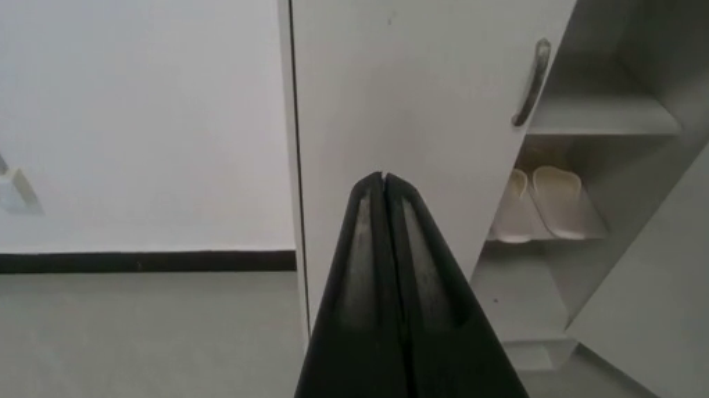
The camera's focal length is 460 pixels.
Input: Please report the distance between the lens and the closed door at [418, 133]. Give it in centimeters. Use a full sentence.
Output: From where the picture was taken, the closed door at [418, 133] is about 42.5 centimeters away.
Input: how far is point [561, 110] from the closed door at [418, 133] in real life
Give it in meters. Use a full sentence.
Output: The estimated distance from point [561, 110] to the closed door at [418, 133] is 0.229 meters.
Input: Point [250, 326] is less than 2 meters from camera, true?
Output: yes
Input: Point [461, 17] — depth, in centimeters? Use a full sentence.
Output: From where the picture was taken, point [461, 17] is about 35.0 centimeters away.
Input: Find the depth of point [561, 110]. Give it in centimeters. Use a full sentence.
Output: The distance from the camera to point [561, 110] is 55.0 centimeters.
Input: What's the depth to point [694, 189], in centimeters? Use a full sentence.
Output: From the lens, point [694, 189] is about 51.9 centimeters away.
